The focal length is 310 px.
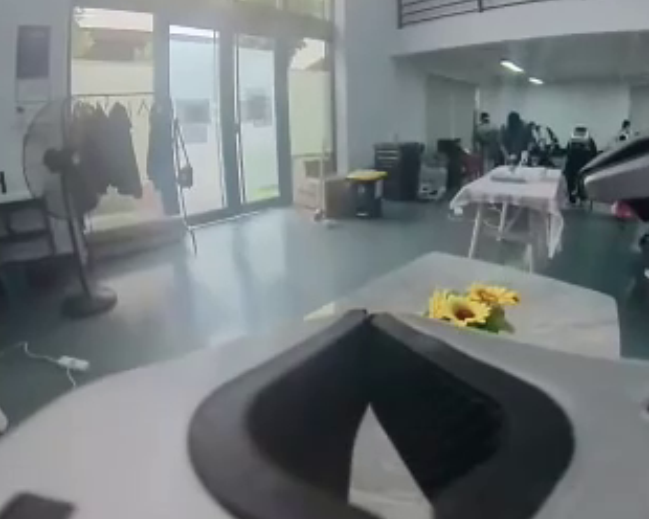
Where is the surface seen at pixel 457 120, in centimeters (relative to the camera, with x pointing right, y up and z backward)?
(324.5, 328.2, -668.5)

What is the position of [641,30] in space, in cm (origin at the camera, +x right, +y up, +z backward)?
(381.7, 244.8, -194.9)

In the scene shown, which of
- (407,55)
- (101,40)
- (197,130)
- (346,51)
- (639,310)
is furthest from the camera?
(407,55)

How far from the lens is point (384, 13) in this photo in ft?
13.841

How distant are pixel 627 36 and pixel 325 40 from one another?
4.399 meters

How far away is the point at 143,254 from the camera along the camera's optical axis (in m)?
3.090

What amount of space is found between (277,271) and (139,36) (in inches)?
110.53

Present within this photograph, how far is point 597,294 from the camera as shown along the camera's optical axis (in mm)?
744

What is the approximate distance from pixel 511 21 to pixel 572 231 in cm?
304.5

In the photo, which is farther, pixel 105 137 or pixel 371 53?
pixel 371 53

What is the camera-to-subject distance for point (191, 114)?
3.284 meters

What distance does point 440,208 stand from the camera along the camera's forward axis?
4337mm

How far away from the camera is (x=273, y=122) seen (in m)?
4.020

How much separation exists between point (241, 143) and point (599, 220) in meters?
4.908

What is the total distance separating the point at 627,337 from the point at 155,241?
13.529 ft

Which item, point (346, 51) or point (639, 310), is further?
point (346, 51)

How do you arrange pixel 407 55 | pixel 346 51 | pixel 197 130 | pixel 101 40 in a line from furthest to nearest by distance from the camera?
pixel 407 55, pixel 346 51, pixel 197 130, pixel 101 40

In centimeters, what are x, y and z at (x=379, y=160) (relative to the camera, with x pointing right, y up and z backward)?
(85.7, 152.9, -468.2)

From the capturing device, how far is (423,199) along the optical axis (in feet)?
15.777

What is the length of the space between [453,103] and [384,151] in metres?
3.347

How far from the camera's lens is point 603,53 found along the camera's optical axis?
3037mm

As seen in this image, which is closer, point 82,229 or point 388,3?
point 82,229

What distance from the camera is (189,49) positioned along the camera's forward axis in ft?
9.674
